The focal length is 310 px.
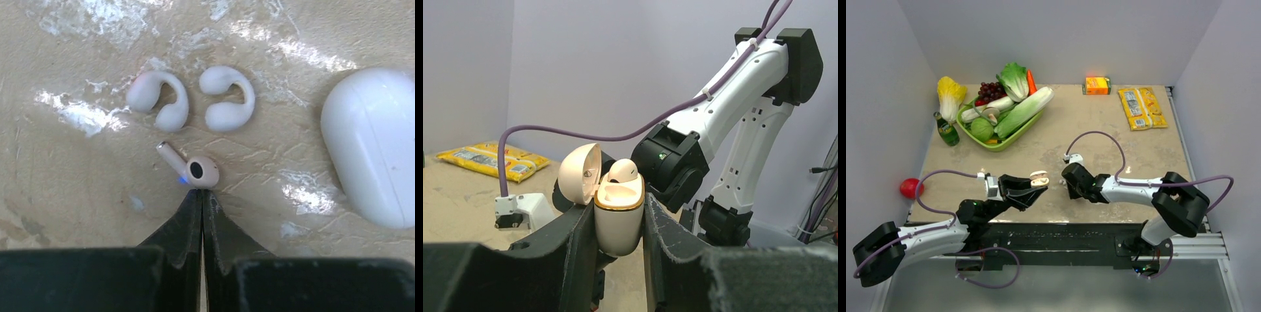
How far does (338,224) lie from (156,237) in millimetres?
99

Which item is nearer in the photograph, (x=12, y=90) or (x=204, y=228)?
(x=204, y=228)

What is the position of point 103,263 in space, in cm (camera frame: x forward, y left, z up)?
(3.3, 1.1, -1.1)

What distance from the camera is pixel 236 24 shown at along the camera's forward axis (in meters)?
0.132

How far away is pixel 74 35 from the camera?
139 millimetres

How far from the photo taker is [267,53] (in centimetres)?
13.3

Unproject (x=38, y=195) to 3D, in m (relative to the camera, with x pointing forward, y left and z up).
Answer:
(0.160, 0.088, -0.020)

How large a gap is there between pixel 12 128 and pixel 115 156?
2.12 inches

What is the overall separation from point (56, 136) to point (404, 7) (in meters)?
0.163

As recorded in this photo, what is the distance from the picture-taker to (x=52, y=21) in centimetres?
13.8

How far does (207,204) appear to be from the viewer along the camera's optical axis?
0.120m

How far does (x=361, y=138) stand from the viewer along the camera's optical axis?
11.6cm

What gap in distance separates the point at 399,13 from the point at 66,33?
14.1cm

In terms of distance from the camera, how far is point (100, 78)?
0.143 meters

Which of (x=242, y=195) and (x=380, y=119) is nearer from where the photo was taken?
(x=380, y=119)

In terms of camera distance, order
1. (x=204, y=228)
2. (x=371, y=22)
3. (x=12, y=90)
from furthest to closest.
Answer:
(x=12, y=90)
(x=371, y=22)
(x=204, y=228)

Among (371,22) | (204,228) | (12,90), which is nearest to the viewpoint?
(204,228)

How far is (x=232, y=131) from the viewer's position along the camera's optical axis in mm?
143

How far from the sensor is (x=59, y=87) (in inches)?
5.73

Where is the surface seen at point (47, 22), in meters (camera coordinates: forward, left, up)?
(0.139, 0.072, 0.060)

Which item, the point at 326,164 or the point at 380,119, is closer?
the point at 380,119

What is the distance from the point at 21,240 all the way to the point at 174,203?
8.9cm
